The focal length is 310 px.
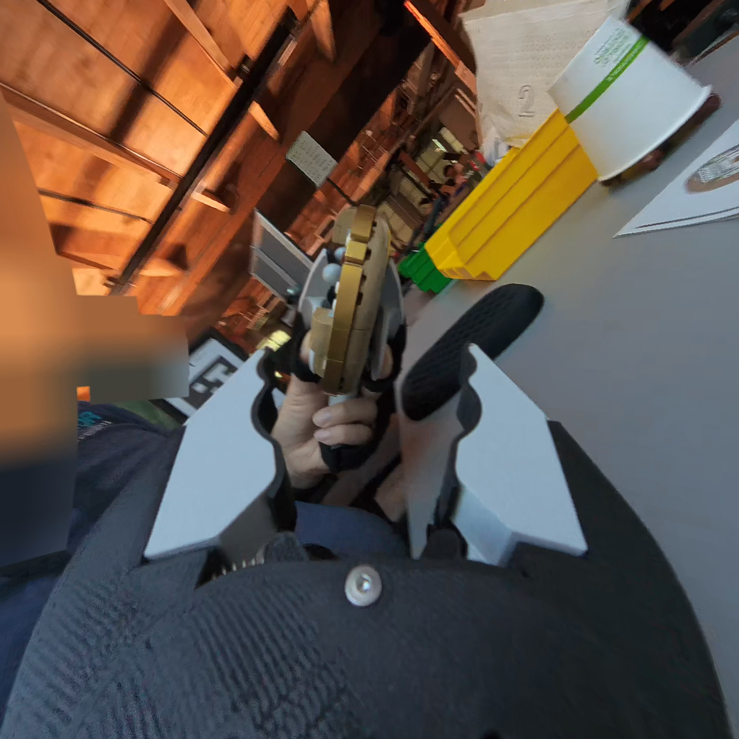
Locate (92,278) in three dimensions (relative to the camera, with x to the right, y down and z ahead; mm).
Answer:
(-3405, -1118, 3807)

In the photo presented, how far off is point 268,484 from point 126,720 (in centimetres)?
3.7

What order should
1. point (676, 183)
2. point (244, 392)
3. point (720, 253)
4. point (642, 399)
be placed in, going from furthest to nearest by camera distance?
point (676, 183), point (720, 253), point (642, 399), point (244, 392)

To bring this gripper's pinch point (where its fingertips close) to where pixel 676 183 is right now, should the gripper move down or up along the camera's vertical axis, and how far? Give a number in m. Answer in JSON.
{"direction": "up", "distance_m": 0.137}

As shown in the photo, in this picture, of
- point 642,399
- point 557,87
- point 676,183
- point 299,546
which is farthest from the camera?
point 557,87

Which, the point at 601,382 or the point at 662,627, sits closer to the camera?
the point at 662,627

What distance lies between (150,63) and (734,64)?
13.082ft

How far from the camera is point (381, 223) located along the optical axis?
0.446 ft

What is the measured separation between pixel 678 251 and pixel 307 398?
268mm

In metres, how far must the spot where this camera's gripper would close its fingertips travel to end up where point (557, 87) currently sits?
0.359

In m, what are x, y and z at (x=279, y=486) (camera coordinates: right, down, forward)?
(-0.021, 0.027, 0.071)

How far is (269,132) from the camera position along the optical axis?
419.0 centimetres

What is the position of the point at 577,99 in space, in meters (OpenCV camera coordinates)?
(0.201, -0.262, 0.300)

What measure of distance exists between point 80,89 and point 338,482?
12.164 ft

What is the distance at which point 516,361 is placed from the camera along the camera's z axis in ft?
0.858

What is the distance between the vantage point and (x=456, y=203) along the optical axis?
1.719 metres

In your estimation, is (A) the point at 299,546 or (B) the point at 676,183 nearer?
(A) the point at 299,546

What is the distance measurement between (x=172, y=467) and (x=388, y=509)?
1.185ft

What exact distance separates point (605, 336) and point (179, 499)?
0.238 metres

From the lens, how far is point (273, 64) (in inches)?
123.51

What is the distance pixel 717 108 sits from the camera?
0.925 feet

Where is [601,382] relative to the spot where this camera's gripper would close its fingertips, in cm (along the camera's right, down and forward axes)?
(13.3, 2.0, 2.2)

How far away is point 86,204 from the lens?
304.2 centimetres

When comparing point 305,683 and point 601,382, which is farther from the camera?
point 601,382

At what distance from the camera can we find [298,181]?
4.744 metres

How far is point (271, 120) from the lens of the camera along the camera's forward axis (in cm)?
444.2

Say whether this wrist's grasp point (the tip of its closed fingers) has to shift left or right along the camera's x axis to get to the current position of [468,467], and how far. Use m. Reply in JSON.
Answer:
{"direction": "right", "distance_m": 0.026}
